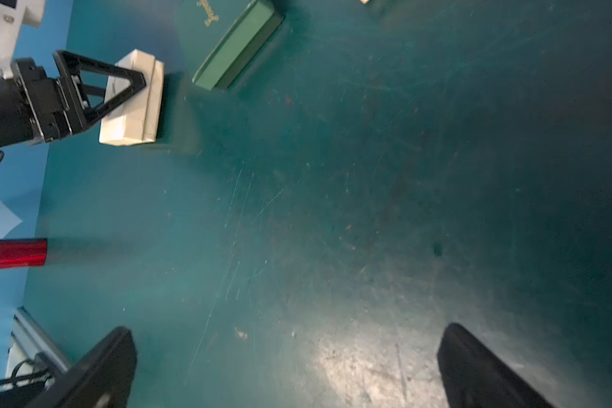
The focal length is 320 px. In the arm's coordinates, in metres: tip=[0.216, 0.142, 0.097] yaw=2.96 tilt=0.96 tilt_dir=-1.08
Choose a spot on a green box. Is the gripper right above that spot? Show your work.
Green box: pixel (227, 16)
Spot straight below the gripper: (408, 315)
Gap right in the picture ~ -0.107 m
Gap up in the picture ~ 0.191 m
Picture right, in the arm's axes = (cos(yaw), sin(yaw)) = (cos(2.96), sin(2.96)) = (-0.984, 0.181)
Picture up, in the arm's axes = (-sin(yaw), cos(yaw)) = (-0.181, -0.984)
Move = gap right * picture right + gap up * picture up = -0.107 * (-0.984, 0.181) + 0.191 * (-0.181, -0.984) = (0.071, -0.207) m
Goal = tip + move = (0.216, 0.142) + (0.071, -0.207) = (0.287, -0.065) m
Distance to move = sqrt(0.071**2 + (-0.207)**2) = 0.219 m
Lined up (within 0.02 m)? 0.219 >= 0.02, so no
